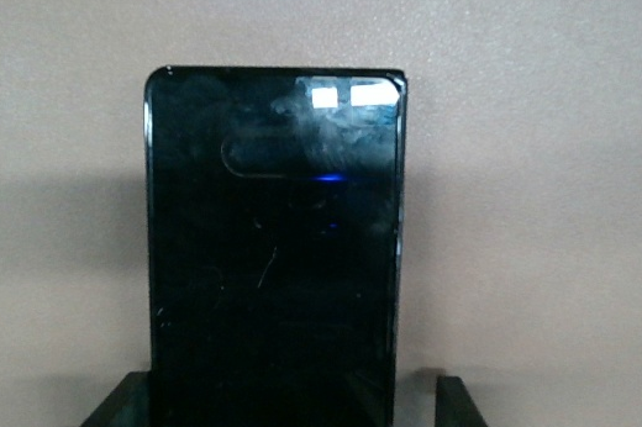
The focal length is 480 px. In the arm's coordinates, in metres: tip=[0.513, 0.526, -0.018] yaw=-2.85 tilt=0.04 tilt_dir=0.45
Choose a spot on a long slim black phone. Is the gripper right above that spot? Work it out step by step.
Long slim black phone: at (275, 164)
Where the gripper would land: (298, 384)
Error right in the picture: about 0.000 m
Error up in the picture: about 0.076 m
Picture right, in the arm's axes = (cos(yaw), sin(yaw)) = (cos(-2.85), sin(-2.85)) = (-0.958, -0.287)
Picture up, in the arm's axes = (-sin(yaw), cos(yaw)) = (0.287, -0.958)
Move = error right * picture right + error up * picture up = 0.000 * (-0.958, -0.287) + 0.076 * (0.287, -0.958) = (0.022, -0.073) m
New position = tip + move = (0.513, 0.526) + (0.022, -0.073) = (0.535, 0.453) m
Distance to move = sqrt(0.022^2 + (-0.073)^2) = 0.076 m
Lined up (within 0.02 m)? 0.076 >= 0.02, so no
